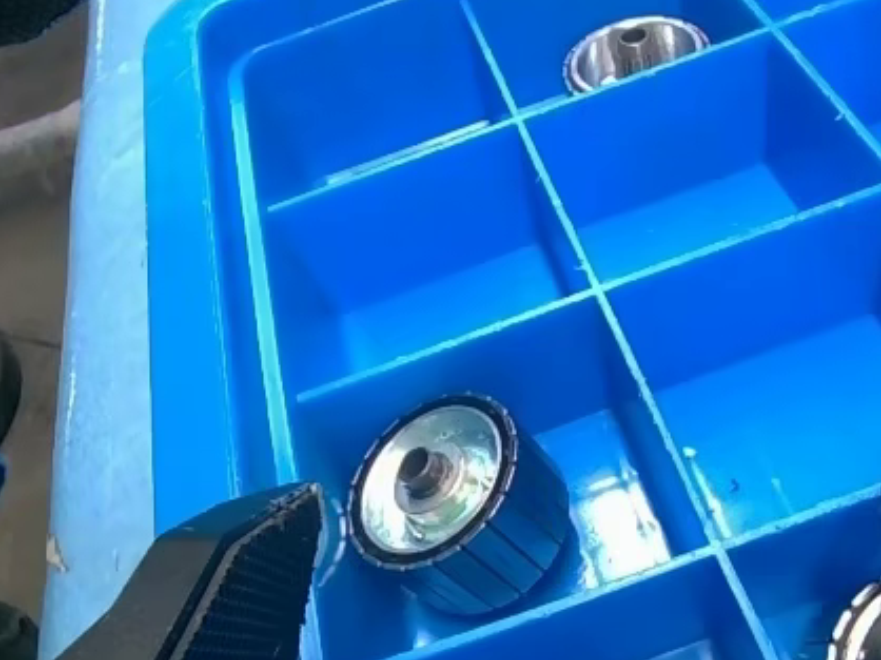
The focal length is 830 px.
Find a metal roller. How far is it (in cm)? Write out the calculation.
Location: (460, 505)
Endpoints: (384, 433), (536, 585)
Size in the image = sqrt((536 - 384)**2 + (585 - 433)**2) = 215 px
True size ~ 3.7 cm
Depth = focal length * true size / size in the image = 830 * 3.7 / 215 = 14.3 cm
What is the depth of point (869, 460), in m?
0.152
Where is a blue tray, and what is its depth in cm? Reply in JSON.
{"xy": [732, 273], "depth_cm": 14.6}
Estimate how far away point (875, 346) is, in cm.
16.2
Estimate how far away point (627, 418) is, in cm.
15.6
